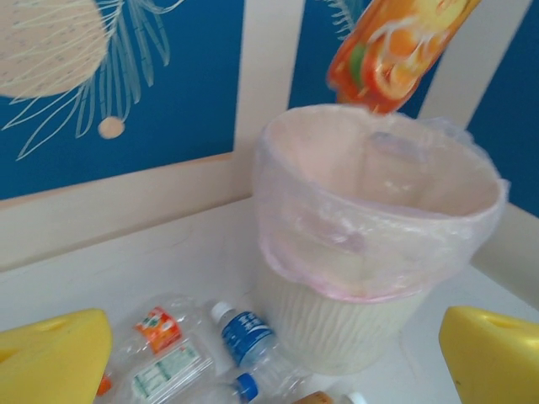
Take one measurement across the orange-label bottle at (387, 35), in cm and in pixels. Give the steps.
Actual size ~ 5.6 cm
Edges: (361, 16), (430, 66)
Size in pixels = sqrt((430 - 361)**2 + (66 - 16)**2) = 85 px
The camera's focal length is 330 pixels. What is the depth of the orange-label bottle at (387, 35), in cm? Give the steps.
Depth = focal length * actual size / size in pixels = 330 * 5.6 / 85 = 21.7 cm
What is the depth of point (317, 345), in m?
0.413
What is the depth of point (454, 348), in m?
0.088
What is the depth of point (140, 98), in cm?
51.4
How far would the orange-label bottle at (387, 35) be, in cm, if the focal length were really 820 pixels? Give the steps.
Depth = focal length * actual size / size in pixels = 820 * 5.6 / 85 = 54.0 cm
